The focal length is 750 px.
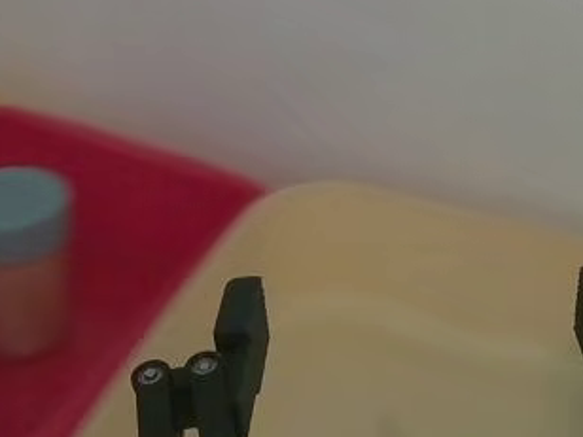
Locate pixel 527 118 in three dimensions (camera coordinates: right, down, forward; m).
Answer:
(0.146, -0.062, 0.445)

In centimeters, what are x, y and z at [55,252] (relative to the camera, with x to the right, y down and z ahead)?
(-12.8, 1.7, 43.4)

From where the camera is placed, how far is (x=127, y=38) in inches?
20.80

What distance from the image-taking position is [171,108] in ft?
1.80

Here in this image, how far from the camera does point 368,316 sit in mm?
469

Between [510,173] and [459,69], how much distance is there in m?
0.08

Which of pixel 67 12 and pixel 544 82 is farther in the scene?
pixel 67 12

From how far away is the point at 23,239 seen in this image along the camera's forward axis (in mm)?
418

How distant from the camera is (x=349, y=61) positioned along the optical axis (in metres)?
0.47

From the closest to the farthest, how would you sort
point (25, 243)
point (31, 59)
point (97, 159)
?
point (25, 243) < point (97, 159) < point (31, 59)

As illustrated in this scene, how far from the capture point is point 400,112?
0.48 meters

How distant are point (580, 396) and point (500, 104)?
0.18 metres

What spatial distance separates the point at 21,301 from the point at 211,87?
0.606ft

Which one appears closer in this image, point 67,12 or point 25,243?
point 25,243

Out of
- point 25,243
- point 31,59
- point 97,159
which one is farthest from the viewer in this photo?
point 31,59

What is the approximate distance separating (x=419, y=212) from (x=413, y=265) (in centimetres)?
3.6

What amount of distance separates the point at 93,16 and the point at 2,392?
0.25 meters

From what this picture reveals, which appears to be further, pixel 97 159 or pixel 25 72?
pixel 25 72

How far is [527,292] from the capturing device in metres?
0.44

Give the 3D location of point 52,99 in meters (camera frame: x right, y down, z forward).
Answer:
(-0.181, -0.092, 0.587)

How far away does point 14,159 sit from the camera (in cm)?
51.7

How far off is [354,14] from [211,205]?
0.486ft

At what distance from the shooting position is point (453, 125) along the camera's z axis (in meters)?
0.47
